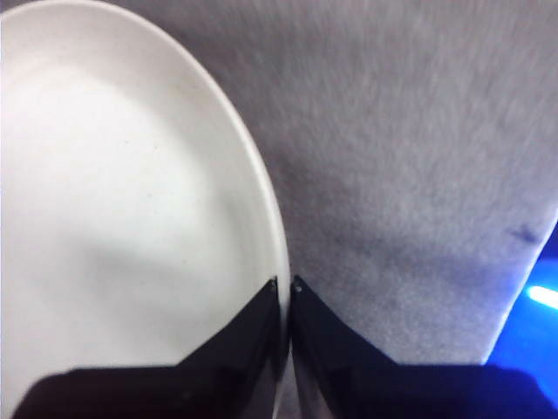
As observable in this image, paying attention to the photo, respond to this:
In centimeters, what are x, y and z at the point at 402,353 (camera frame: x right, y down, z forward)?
(4.8, 5.9, 16.3)

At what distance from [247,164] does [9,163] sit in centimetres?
12.3

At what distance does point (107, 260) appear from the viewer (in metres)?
0.176

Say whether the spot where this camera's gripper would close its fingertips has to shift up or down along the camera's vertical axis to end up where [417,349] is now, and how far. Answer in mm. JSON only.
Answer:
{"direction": "down", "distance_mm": 30}

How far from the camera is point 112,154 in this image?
170mm

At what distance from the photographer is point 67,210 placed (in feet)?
0.588

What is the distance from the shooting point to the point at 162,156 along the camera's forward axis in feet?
0.535

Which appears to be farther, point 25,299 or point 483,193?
point 25,299

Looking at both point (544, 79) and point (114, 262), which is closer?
point (544, 79)

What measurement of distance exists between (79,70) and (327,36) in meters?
0.104

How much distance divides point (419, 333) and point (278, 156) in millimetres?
94

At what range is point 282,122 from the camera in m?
0.173

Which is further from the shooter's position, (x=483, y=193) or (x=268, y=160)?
(x=268, y=160)

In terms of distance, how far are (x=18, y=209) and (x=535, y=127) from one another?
0.728ft

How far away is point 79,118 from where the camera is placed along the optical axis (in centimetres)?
17.1

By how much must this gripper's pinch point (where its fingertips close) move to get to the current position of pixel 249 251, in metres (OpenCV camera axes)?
(-0.014, -0.011, 0.018)

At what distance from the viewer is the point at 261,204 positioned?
0.428ft

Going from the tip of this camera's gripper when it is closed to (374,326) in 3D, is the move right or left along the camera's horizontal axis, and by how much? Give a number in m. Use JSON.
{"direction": "right", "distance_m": 0.037}

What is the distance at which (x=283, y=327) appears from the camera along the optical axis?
119 mm

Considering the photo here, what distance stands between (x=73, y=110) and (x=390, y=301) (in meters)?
0.156

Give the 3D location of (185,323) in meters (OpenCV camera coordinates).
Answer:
(-0.042, 0.047, 0.166)

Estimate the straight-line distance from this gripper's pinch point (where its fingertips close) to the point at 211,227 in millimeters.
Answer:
45

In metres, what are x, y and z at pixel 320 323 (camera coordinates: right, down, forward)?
(0.009, 0.028, 0.097)

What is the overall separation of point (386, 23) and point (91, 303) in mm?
176

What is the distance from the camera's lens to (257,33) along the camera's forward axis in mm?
177
